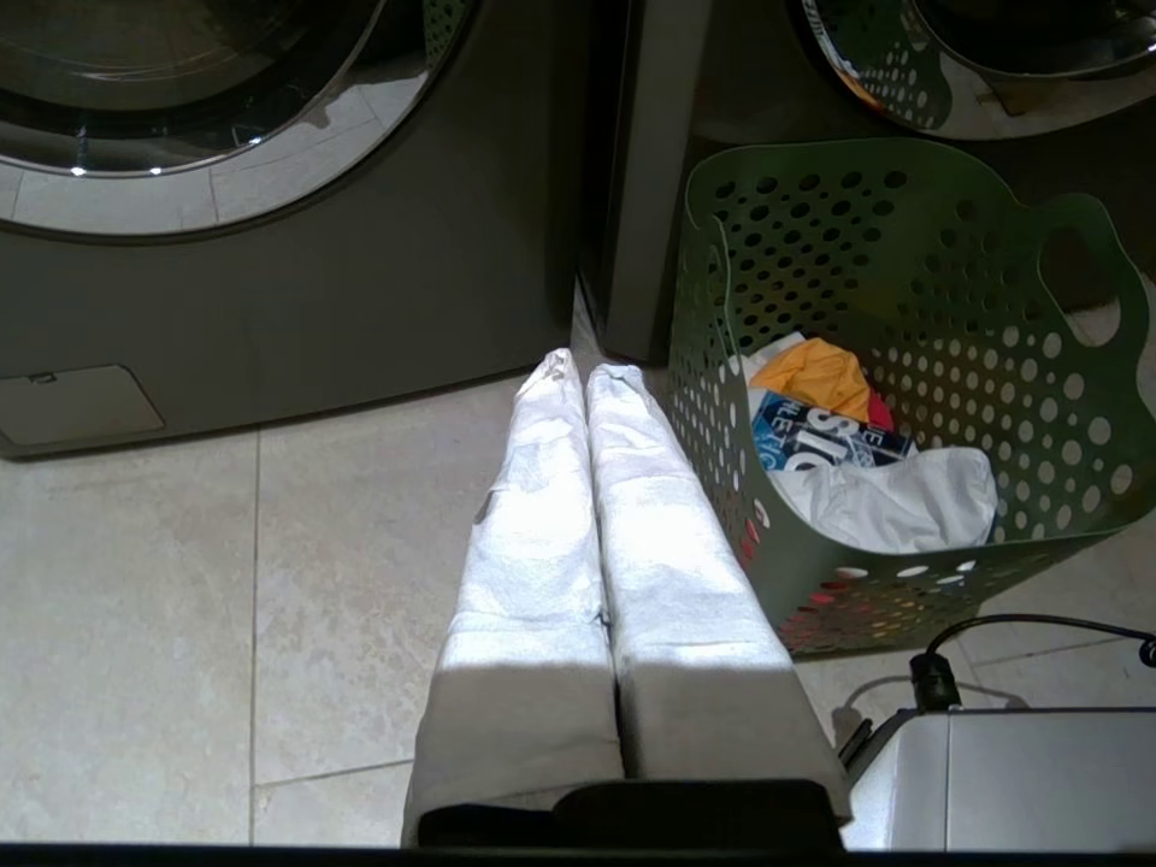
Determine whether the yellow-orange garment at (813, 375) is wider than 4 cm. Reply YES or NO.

YES

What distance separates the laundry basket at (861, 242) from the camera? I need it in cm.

78

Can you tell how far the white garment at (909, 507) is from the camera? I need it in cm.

69

